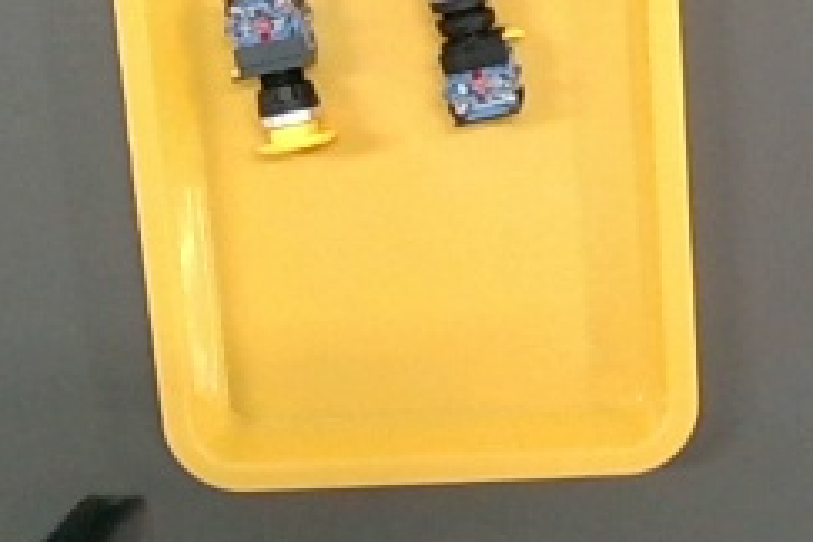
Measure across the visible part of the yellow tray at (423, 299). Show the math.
Real size ≈ 26.6 cm
Opposite edges: (133, 156), (684, 125)
Size in the image = √((684 - 133)² + (156 - 125)²) = 552 px
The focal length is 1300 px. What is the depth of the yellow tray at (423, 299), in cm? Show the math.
Distance from the camera = focal length · real size / size in the image = 1300 · 26.6 / 552 = 62.6 cm
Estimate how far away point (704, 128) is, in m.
0.642
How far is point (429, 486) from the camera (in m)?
0.674
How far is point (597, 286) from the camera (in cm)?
65.2
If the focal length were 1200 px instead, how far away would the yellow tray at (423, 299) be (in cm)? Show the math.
Distance from the camera = focal length · real size / size in the image = 1200 · 26.6 / 552 = 57.8 cm
